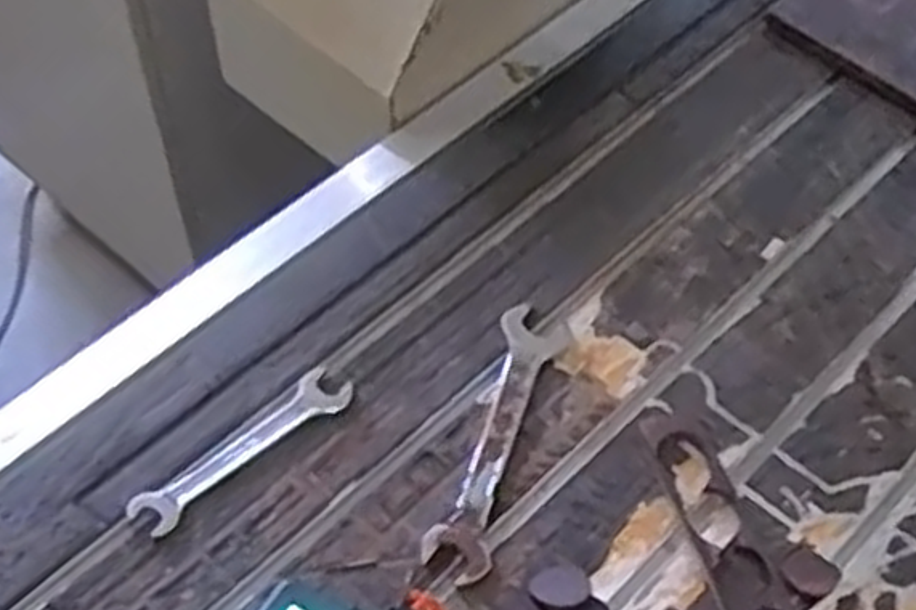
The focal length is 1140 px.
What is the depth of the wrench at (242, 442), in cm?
86.8
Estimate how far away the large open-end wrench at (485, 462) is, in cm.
89.0
